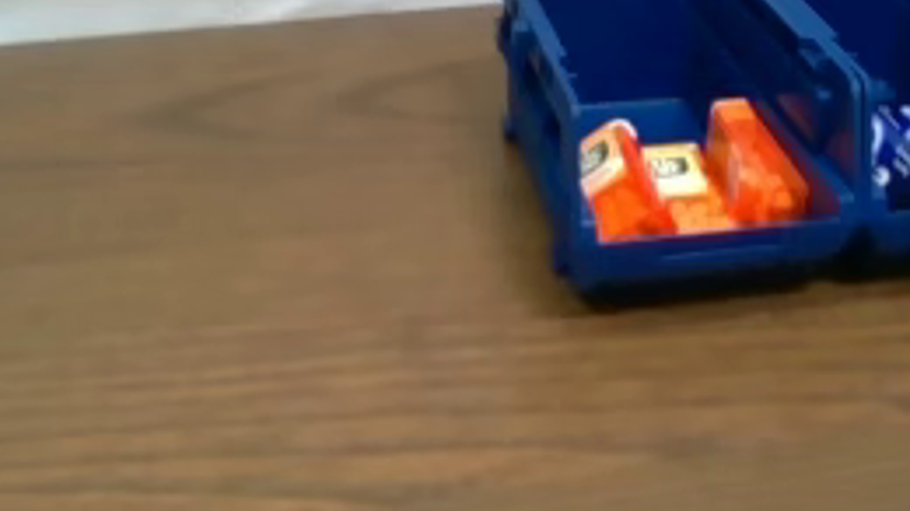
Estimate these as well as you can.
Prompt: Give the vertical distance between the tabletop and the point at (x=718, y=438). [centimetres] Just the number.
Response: 0.0

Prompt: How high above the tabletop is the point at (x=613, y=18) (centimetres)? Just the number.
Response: 4.6

